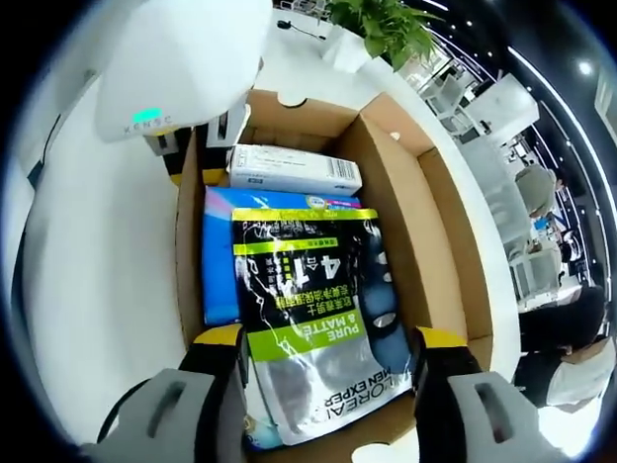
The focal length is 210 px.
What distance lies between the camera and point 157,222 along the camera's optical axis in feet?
0.53

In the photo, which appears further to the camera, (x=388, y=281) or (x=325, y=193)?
(x=325, y=193)

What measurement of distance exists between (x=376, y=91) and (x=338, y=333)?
2.049 feet

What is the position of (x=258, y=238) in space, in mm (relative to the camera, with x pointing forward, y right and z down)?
(132, -32, 5)

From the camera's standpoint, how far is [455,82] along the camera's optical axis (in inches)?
49.96

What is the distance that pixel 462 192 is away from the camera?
1.523 feet

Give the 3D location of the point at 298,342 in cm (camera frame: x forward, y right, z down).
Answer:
(11.3, -0.7, 6.7)

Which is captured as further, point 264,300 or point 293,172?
point 293,172

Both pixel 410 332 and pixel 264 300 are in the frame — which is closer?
pixel 264 300

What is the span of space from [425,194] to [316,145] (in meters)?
0.15

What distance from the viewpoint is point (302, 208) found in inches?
6.18

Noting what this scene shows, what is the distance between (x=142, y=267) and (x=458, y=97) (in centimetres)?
238.3

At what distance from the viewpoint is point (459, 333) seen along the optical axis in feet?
0.59

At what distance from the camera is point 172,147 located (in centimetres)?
12.0

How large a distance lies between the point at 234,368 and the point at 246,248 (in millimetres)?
74

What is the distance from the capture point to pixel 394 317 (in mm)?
145

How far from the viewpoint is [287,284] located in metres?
0.13

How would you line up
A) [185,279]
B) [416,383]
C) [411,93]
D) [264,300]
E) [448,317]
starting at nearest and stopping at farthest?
[416,383] < [185,279] < [264,300] < [448,317] < [411,93]

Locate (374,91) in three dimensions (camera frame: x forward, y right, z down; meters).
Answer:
(0.480, 0.182, -0.405)

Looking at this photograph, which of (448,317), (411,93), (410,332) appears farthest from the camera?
(411,93)

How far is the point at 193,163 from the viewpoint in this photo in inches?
4.89

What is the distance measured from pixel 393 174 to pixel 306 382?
0.18 metres

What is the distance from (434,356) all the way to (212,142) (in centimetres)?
18.7
